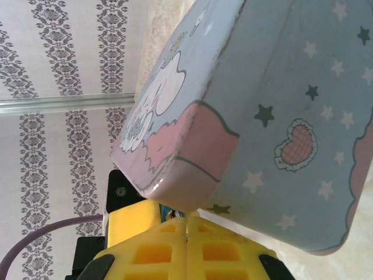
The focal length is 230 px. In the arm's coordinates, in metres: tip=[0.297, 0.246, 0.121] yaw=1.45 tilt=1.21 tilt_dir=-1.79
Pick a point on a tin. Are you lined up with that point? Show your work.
Tin: pixel (291, 88)
Where the gripper would land if it went straight down: (367, 179)
Gap right in the image: about 0.014 m, after correcting for the viewing angle (in raw pixels, the point is left of the landing spot)
Gap up in the image: about 0.057 m
Image right, in the arm's axes = (cos(yaw), sin(yaw)) = (cos(1.45), sin(1.45)) = (0.121, 0.993)
Image up, in the arm's axes = (-sin(yaw), cos(yaw)) = (-0.993, 0.121)
Move = gap right * image right + gap up * image up = 0.014 * (0.121, 0.993) + 0.057 * (-0.993, 0.121) = (-0.055, 0.021) m
Goal = tip + move = (0.297, 0.246) + (-0.055, 0.021) = (0.242, 0.267) m
Distance to move = sqrt((-0.055)^2 + 0.021^2) = 0.059 m
Lined up (within 0.02 m)? 0.059 >= 0.02, so no
